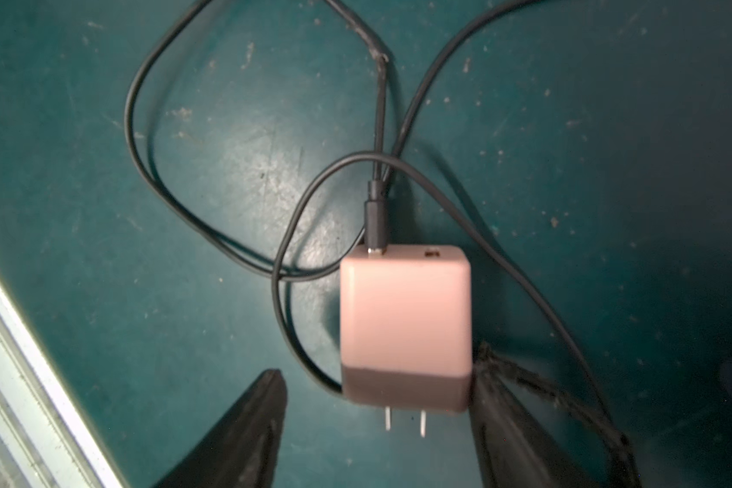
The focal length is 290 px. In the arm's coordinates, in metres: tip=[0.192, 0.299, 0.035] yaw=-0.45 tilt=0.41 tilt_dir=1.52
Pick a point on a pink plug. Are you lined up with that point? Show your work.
Pink plug: at (403, 324)
Going straight down, the gripper lands at: (371, 389)
Error right in the image ≈ 0.010 m
Error up in the image ≈ 0.025 m
Image right, in the arm's axes = (cos(yaw), sin(yaw)) = (cos(-0.45), sin(-0.45)) = (0.900, -0.435)
Image up, in the arm's axes = (-sin(yaw), cos(yaw)) = (0.435, 0.900)
Move = error right × image right + error up × image up = 0.010 × (0.900, -0.435) + 0.025 × (0.435, 0.900) = (0.020, 0.018) m
Target = tip + move = (0.192, 0.299) + (0.020, 0.018) = (0.212, 0.317) m
Length of the move = √(0.020² + 0.018²) = 0.027 m
Lined up (within 0.02 m)? 0.027 ≥ 0.02, so no
